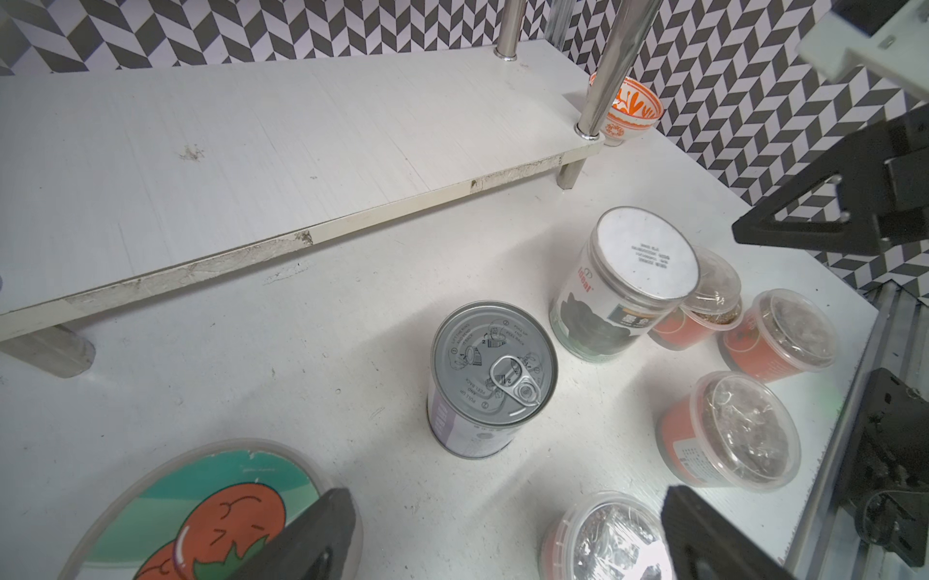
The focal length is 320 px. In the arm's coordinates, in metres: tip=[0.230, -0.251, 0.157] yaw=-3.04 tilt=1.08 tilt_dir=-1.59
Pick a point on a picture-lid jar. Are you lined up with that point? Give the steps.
Picture-lid jar: pixel (202, 501)
Spot straight below the gripper: (442, 520)
Gap right in the image: about -0.100 m
Gap up in the image: about 0.001 m
Image right, in the arm's axes = (cos(yaw), sin(yaw)) = (cos(-3.04), sin(-3.04)) = (-0.995, -0.101)
Image up, in the arm's axes = (-sin(yaw), cos(yaw)) = (0.101, -0.995)
Move = gap right * image right + gap up * image up = -0.100 * (-0.995, -0.101) + 0.001 * (0.101, -0.995) = (0.100, 0.009) m
New position = tip + move = (0.230, -0.251) + (0.100, 0.009) = (0.330, -0.242) m
Distance to move = sqrt(0.100^2 + 0.009^2) = 0.100 m
Lined up (within 0.02 m)? 0.100 >= 0.02, so no
